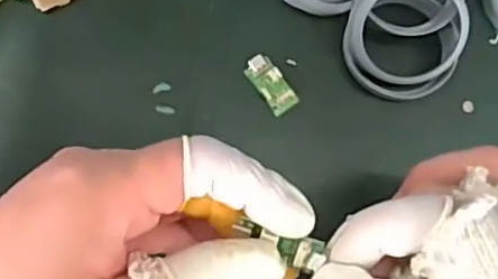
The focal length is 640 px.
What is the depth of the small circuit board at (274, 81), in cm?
33.2
